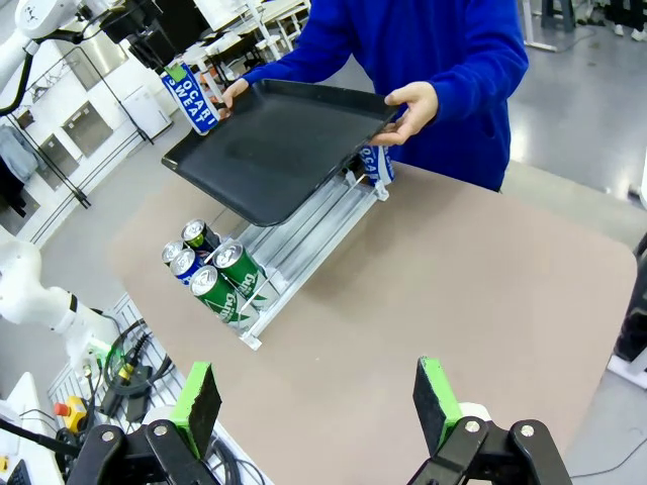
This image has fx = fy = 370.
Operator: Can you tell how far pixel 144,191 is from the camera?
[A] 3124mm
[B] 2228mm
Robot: [A] 3124mm
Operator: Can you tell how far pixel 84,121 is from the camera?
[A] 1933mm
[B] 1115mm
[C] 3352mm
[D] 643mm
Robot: [C] 3352mm
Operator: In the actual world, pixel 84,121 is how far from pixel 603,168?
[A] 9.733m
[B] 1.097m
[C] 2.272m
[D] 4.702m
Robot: [D] 4.702m
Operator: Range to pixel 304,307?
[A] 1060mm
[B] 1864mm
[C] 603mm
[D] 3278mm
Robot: [C] 603mm
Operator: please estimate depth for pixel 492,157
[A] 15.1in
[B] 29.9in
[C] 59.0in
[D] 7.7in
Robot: [B] 29.9in
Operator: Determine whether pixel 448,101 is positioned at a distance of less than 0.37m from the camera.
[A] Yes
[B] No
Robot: [B] No
